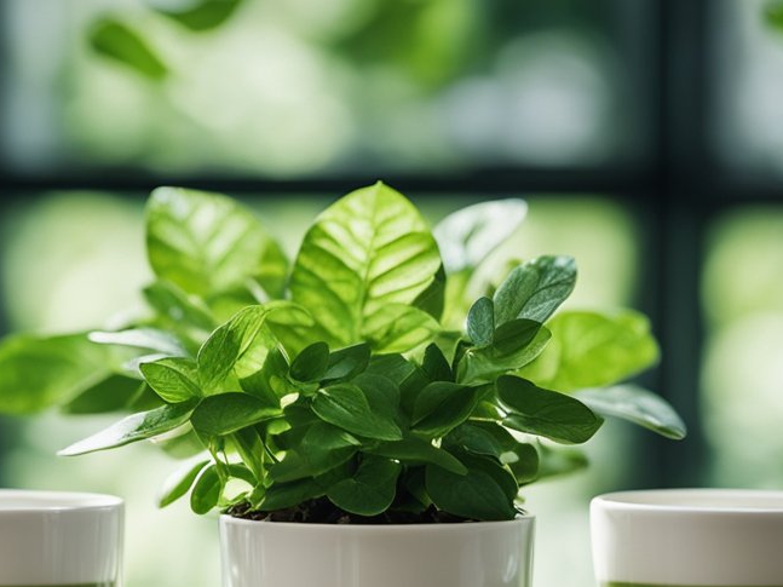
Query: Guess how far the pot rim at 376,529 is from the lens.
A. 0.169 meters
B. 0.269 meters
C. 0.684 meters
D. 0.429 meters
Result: C.
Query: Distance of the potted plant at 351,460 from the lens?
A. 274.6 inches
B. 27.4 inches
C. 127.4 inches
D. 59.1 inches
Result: B.
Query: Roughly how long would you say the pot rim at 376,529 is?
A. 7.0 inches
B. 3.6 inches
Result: B.
